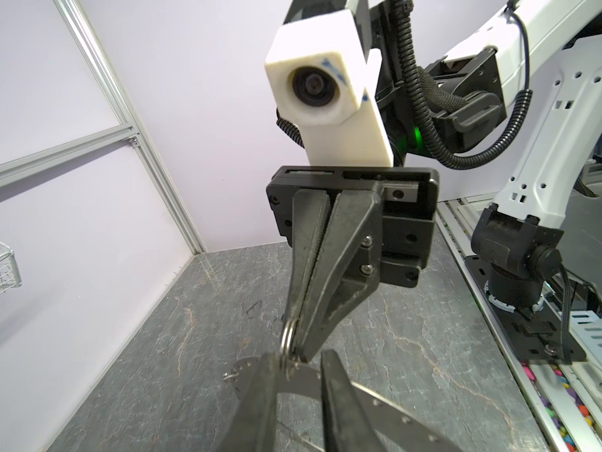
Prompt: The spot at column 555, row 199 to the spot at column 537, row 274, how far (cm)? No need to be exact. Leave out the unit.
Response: 9

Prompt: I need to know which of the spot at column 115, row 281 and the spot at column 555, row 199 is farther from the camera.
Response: spot at column 115, row 281

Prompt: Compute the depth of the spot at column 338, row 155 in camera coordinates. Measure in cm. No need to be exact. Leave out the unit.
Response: 15

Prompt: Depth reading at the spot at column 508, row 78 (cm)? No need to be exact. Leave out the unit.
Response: 22

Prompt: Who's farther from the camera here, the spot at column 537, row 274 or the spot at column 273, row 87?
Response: spot at column 537, row 274

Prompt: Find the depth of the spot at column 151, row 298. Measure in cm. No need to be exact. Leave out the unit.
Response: 68

